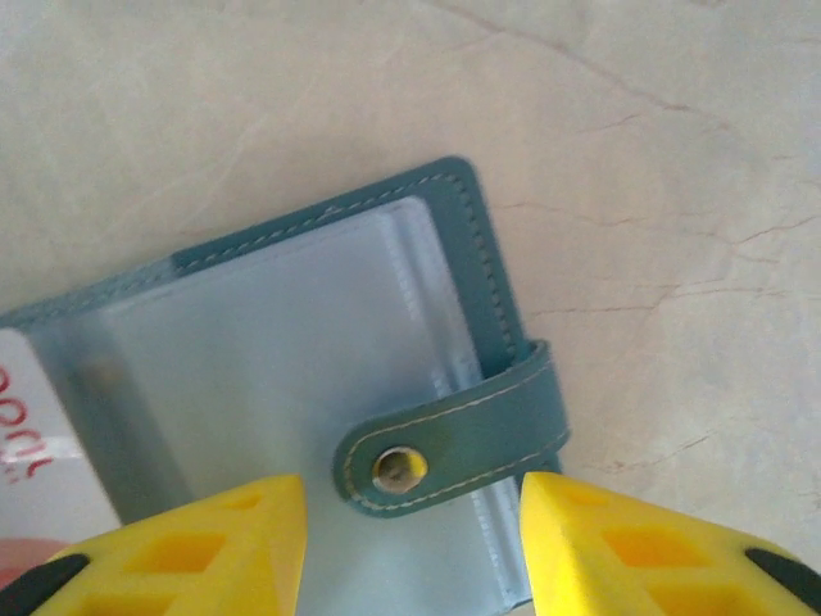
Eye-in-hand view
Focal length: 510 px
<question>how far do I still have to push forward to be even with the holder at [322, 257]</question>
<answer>Around 2.4 centimeters forward.</answer>
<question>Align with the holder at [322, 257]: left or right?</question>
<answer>From what I can see, left.</answer>
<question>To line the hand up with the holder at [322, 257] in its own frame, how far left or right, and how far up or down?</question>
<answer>Go 1.7 centimeters left and 3.9 centimeters up.</answer>
